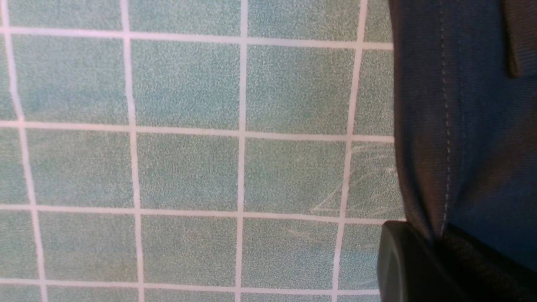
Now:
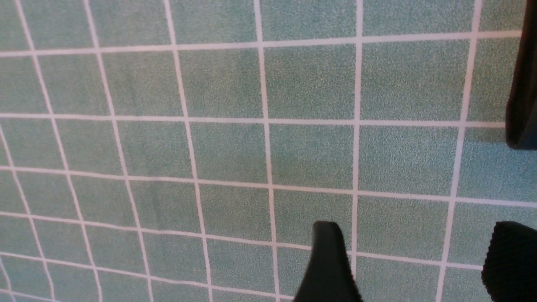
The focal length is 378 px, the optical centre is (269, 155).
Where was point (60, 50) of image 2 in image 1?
out of view
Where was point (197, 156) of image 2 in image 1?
out of view
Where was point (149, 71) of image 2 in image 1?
out of view
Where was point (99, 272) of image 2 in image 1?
out of view
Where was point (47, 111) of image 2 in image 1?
out of view
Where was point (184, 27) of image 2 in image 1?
out of view
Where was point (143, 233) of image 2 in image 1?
out of view
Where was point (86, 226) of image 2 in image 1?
out of view
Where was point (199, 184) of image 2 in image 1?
out of view
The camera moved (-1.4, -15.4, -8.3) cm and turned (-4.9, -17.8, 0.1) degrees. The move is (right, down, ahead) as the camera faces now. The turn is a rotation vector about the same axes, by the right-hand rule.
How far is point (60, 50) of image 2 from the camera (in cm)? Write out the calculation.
Same point in image 1: out of view, so can't triangulate
Depth by eye ≈ 22.1 cm
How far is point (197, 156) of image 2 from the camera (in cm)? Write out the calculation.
Same point in image 1: out of view, so can't triangulate
Depth by eye ≈ 22.4 cm
